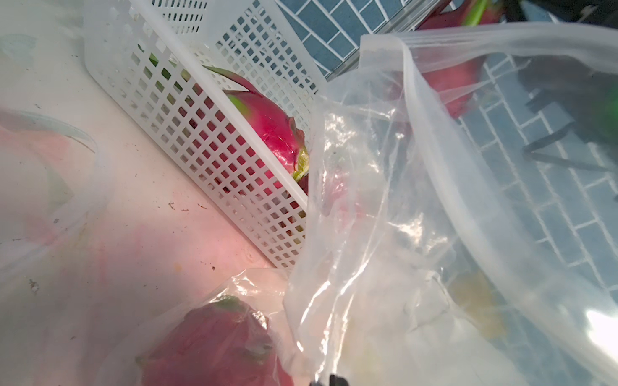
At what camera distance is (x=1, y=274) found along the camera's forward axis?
159 millimetres

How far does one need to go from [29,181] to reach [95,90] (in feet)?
0.33

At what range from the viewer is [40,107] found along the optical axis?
21.9 centimetres

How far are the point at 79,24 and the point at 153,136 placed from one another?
0.11 m

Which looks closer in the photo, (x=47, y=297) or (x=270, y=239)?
(x=47, y=297)

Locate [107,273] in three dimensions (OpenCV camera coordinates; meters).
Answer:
(-0.136, 0.052, 0.196)

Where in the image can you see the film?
(213,380)

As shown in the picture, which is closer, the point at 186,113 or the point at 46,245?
the point at 46,245

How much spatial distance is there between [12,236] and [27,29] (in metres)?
0.16

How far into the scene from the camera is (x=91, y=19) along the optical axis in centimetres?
22.3

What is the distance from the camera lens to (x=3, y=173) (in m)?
0.18

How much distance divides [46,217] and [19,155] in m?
0.04

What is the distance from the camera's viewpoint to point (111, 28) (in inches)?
8.55

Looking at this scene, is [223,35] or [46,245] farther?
[223,35]

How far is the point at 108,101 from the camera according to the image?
263 mm

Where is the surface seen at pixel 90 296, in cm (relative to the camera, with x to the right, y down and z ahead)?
(-13.8, 6.2, 18.2)

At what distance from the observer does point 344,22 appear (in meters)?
0.59

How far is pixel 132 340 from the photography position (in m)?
0.19
